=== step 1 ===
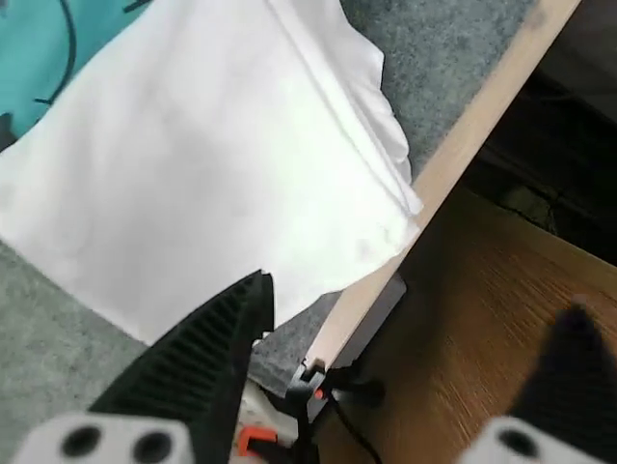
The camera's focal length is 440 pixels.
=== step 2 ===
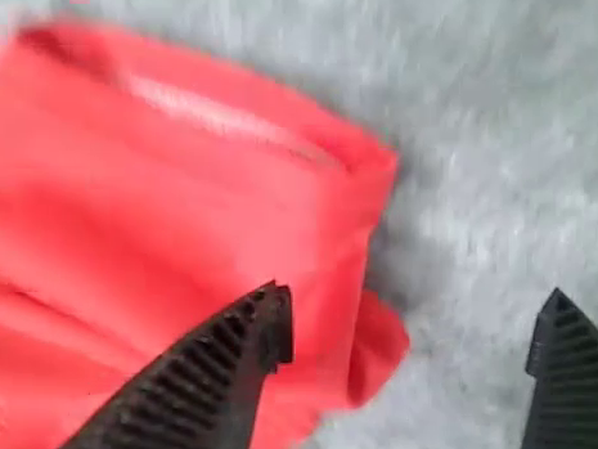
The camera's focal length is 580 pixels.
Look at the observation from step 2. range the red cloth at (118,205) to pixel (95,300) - 27 mm
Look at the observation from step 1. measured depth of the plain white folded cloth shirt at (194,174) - 193 mm
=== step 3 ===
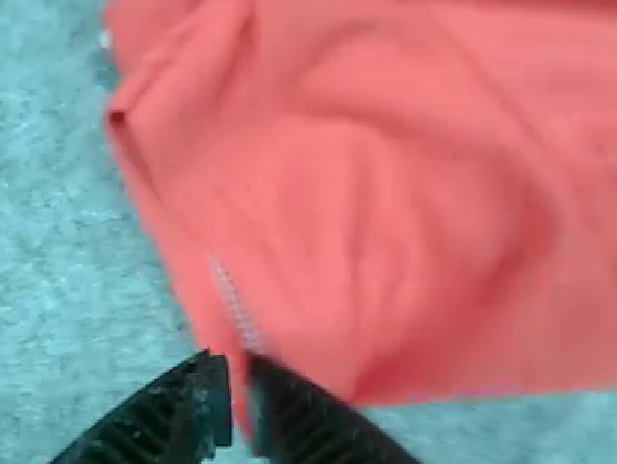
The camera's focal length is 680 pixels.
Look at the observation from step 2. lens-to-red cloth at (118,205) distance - 165 mm
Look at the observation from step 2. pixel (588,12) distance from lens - 134 mm
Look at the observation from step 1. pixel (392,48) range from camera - 219 mm
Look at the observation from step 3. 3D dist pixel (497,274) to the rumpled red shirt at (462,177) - 26 mm
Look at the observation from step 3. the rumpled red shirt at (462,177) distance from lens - 163 mm
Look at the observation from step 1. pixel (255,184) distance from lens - 196 mm
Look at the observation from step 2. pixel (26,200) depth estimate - 164 mm
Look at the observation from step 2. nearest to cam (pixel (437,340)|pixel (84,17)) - pixel (84,17)
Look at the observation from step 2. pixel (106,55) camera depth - 149 mm
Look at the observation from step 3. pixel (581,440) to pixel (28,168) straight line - 176 mm
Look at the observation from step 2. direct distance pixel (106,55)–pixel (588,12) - 117 mm
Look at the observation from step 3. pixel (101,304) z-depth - 172 mm
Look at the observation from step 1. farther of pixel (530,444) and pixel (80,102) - pixel (80,102)
